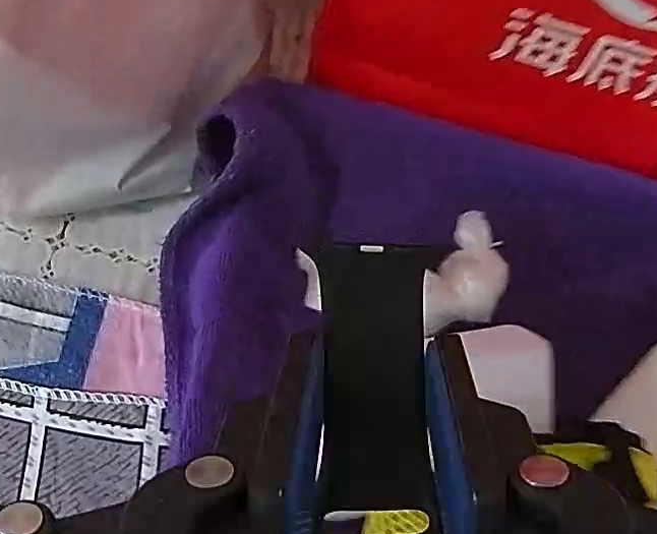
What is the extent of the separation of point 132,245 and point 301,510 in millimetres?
180

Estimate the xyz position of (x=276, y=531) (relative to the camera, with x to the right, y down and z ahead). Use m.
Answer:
(-0.007, 0.033, 0.073)

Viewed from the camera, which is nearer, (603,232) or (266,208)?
(266,208)

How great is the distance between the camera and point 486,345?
0.651 feet

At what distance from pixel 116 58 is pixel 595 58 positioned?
0.566 ft

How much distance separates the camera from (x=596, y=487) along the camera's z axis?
7.3cm

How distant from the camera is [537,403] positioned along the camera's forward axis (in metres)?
0.19

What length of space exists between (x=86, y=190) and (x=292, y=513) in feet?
0.56

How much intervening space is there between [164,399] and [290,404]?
0.14m

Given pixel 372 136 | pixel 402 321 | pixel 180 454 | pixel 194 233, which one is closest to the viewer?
pixel 402 321

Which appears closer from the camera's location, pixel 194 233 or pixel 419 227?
pixel 194 233

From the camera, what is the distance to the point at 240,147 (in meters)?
0.19

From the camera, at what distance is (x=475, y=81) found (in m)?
0.24

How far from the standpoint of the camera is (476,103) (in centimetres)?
24.8

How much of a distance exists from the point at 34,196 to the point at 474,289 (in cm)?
16.9

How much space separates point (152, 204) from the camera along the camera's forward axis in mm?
250

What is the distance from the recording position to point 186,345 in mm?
201

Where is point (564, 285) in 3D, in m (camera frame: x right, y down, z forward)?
(0.105, 0.010, 0.266)

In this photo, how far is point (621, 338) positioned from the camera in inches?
10.25

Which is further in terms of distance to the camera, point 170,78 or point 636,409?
point 636,409

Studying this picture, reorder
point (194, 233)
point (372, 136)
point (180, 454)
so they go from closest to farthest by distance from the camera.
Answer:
point (180, 454) < point (194, 233) < point (372, 136)

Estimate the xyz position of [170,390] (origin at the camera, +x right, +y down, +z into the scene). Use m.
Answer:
(-0.053, 0.042, 0.203)

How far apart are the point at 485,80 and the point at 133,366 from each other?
17.5cm
